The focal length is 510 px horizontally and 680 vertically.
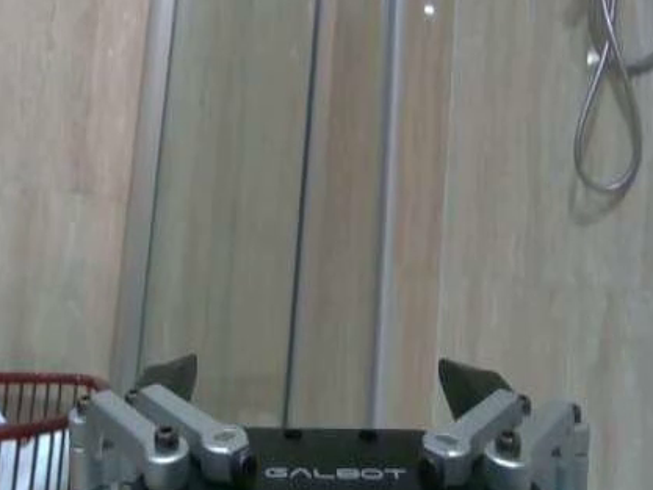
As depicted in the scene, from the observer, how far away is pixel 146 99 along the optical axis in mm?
748

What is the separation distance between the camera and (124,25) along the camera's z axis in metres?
0.744

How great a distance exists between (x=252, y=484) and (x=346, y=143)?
1.324 ft

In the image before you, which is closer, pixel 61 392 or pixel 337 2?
pixel 337 2

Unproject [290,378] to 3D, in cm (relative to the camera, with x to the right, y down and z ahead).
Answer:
(-3.4, 9.8, 51.3)

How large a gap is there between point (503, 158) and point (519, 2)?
11.30 inches

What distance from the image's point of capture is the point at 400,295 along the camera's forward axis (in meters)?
1.168

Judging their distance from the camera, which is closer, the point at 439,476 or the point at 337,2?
the point at 439,476

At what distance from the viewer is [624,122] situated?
1.052 metres

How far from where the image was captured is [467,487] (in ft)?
0.420

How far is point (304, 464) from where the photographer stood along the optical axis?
13.1 cm

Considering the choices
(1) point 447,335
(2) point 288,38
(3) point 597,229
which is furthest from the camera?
(1) point 447,335

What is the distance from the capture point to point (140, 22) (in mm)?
759

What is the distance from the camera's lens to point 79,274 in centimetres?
70.9

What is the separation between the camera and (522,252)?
1145 millimetres

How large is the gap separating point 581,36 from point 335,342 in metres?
0.923

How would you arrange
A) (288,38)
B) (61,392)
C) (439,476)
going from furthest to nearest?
(61,392) → (288,38) → (439,476)

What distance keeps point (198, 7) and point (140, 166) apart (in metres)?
0.206

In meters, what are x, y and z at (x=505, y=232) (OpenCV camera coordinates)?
(0.400, -0.022, 1.177)

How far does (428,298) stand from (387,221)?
2.579ft

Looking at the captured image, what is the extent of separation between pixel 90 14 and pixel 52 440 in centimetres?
44.6

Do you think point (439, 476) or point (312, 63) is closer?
point (439, 476)

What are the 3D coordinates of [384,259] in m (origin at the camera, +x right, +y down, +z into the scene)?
(0.055, 0.010, 0.487)
